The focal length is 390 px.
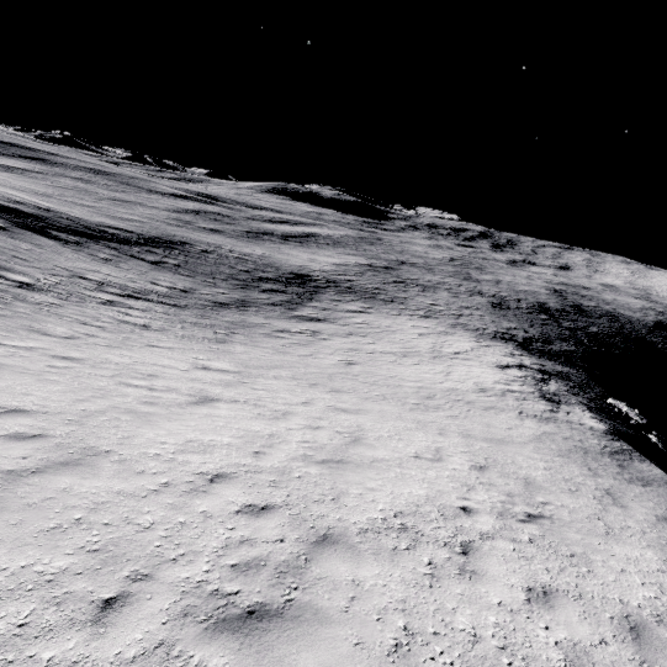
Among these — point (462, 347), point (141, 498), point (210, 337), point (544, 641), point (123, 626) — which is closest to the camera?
point (123, 626)

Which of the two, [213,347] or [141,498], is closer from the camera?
[141,498]

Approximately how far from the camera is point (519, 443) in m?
12.1

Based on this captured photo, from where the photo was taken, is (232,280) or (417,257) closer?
(232,280)

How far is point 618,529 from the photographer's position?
26.2 feet

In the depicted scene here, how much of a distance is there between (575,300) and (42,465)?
221 feet

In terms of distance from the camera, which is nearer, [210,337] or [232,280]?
[210,337]

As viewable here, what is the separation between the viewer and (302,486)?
7.16 metres

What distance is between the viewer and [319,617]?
14.5ft

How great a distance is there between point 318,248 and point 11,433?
192 feet

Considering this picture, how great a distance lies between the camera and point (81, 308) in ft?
57.7

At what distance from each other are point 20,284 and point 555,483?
21.9 metres

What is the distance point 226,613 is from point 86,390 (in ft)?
23.5

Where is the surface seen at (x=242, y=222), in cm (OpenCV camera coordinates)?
(-1658, -2033, 7102)

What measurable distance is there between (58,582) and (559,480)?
33.3 feet

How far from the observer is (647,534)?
803 cm

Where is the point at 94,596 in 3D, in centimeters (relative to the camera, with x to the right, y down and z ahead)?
(-235, 257, 405)

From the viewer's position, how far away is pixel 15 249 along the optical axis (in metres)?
22.6

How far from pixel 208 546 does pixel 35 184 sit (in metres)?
63.2

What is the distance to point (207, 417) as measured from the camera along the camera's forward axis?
31.4ft

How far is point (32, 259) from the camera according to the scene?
22203 millimetres

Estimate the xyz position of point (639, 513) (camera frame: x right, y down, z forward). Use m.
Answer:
(6.85, 4.01, 8.98)

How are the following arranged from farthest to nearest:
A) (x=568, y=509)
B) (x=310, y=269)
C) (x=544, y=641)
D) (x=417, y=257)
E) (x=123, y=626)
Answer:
(x=417, y=257) → (x=310, y=269) → (x=568, y=509) → (x=544, y=641) → (x=123, y=626)
